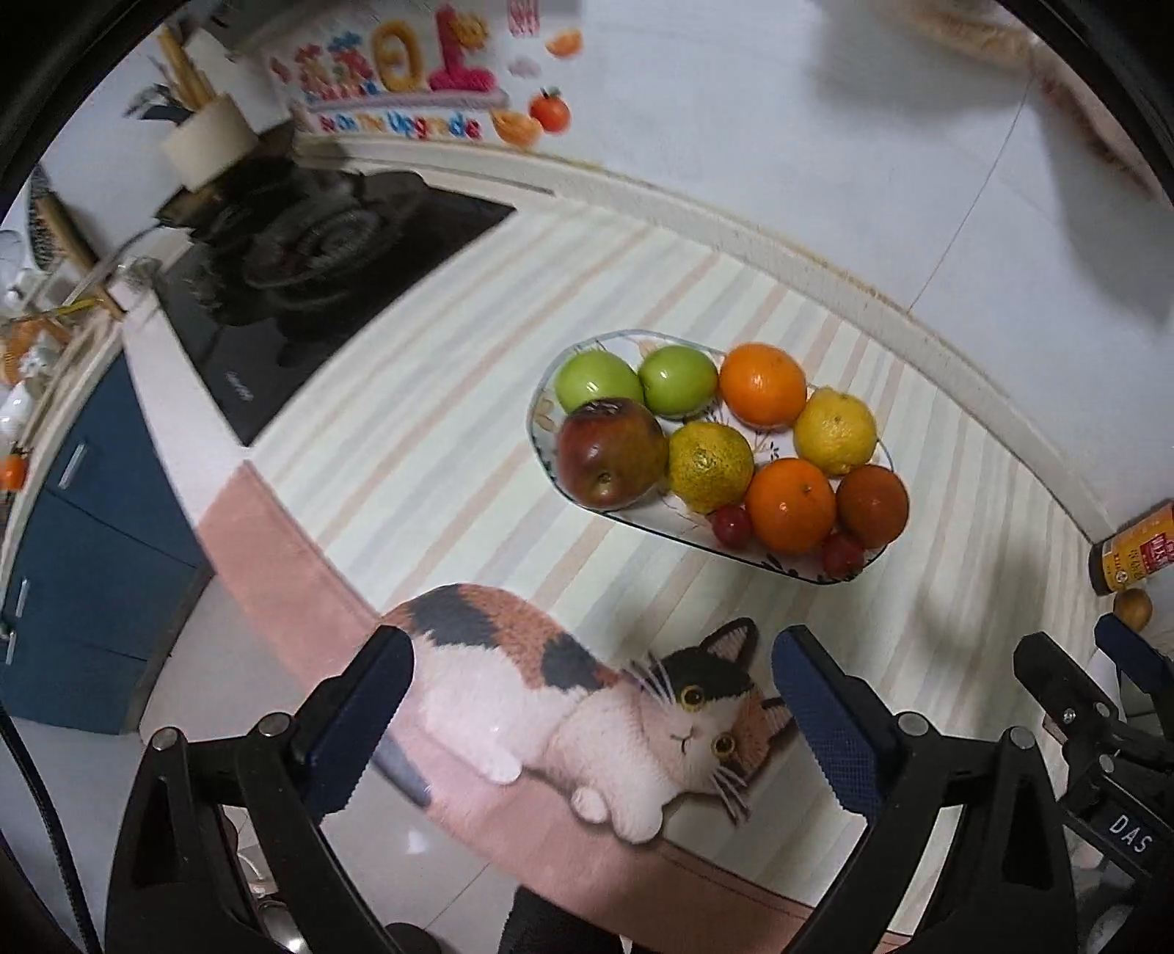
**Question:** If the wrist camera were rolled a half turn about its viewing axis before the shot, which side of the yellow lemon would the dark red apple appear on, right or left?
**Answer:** right

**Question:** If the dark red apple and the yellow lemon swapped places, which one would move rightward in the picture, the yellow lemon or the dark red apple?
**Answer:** the dark red apple

